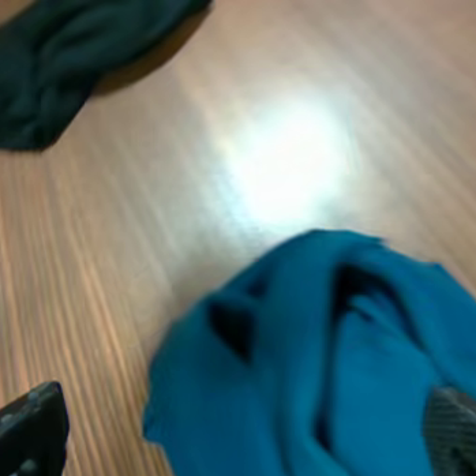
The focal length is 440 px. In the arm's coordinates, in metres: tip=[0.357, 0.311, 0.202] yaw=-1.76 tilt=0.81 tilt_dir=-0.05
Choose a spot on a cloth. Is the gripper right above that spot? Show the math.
Cloth: pixel (11, 83)
Going straight down, the gripper lands at: (302, 413)
Gap right in the picture ≈ -0.271 m
Gap up in the picture ≈ 0.297 m
Picture right, in the arm's axes = (cos(yaw), sin(yaw)) = (cos(-1.76), sin(-1.76)) = (-0.188, -0.982)
Picture up, in the arm's axes = (-sin(yaw), cos(yaw)) = (0.982, -0.188)
Move = gap right × picture right + gap up × picture up = -0.271 × (-0.188, -0.982) + 0.297 × (0.982, -0.188) = (0.343, 0.210) m
Goal = tip + move = (0.357, 0.311) + (0.343, 0.210) = (0.700, 0.521) m
Distance to move = √(0.343² + 0.210²) = 0.402 m
Lined up (within 0.02 m)? 0.402 ≥ 0.02, so no
